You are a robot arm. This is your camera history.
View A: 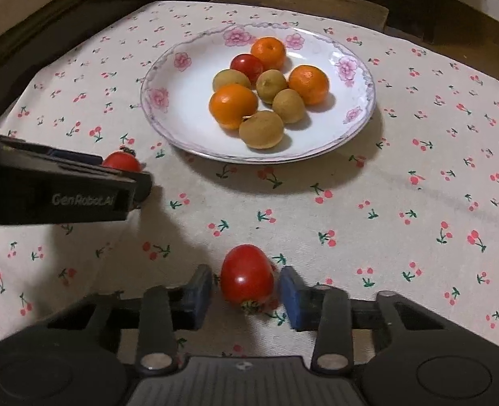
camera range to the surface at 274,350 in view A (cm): 15
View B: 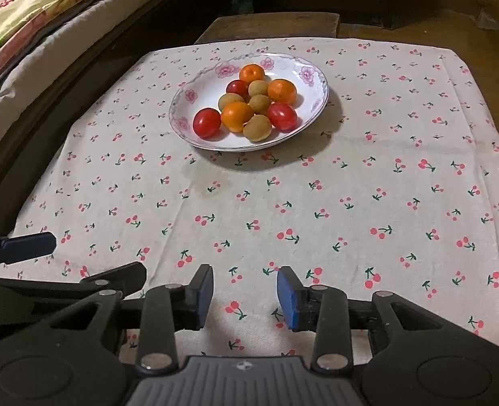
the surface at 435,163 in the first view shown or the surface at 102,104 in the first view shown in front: surface at 435,163 in the first view shown
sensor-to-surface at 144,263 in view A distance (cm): 18
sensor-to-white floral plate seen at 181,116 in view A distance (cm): 23
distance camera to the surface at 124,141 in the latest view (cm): 37
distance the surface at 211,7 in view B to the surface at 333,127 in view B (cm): 71
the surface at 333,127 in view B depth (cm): 31
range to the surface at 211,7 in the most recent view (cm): 77
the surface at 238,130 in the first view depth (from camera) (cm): 22
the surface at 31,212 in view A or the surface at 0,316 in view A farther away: surface at 0,316 in view A
